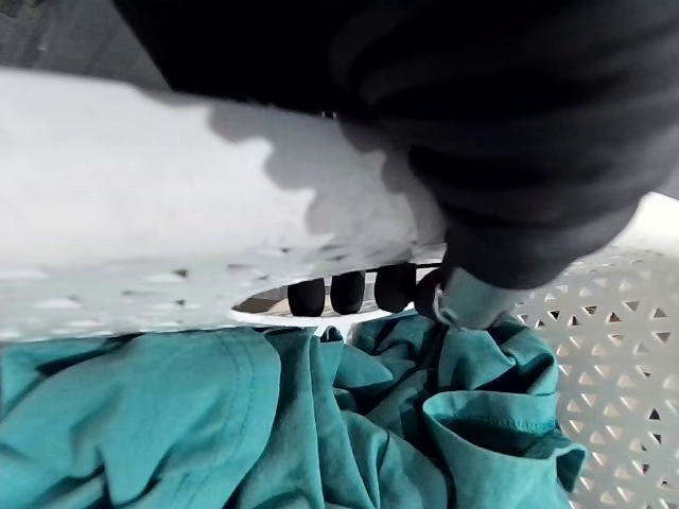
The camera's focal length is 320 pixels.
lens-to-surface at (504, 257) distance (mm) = 66
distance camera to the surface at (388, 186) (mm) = 62
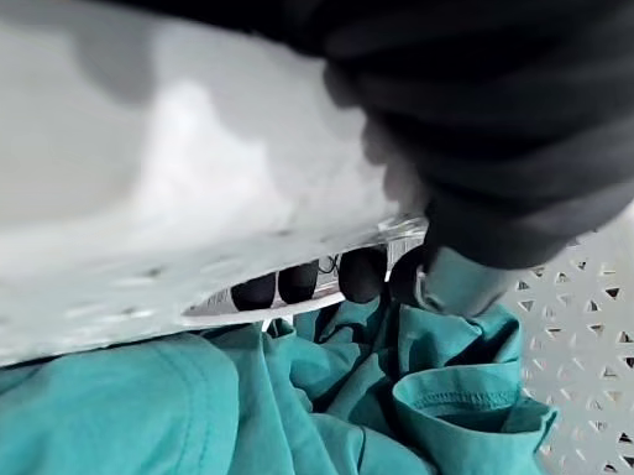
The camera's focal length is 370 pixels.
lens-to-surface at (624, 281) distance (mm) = 175
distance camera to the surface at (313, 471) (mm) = 121
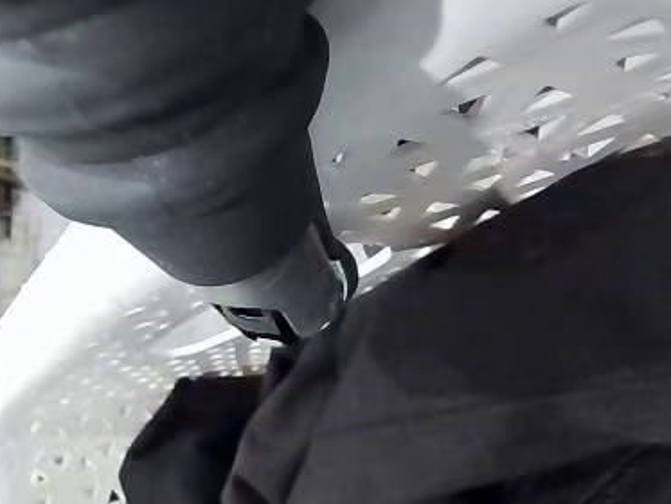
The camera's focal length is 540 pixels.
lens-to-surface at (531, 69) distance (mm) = 85
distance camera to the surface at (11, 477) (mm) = 186
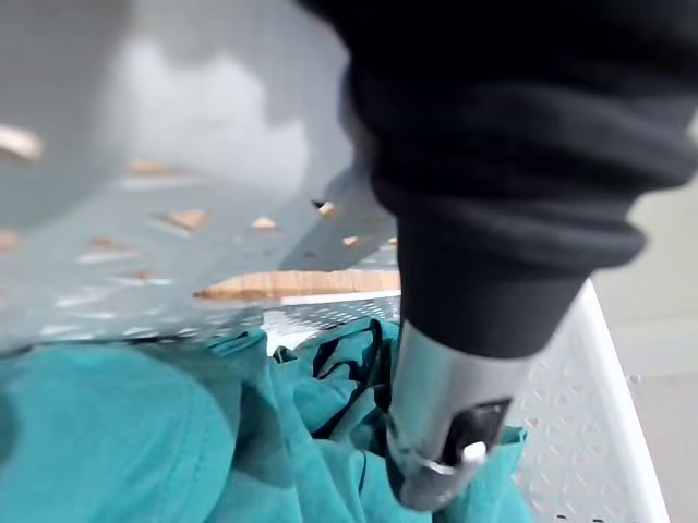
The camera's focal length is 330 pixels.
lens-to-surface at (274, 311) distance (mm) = 136
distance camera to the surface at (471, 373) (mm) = 73
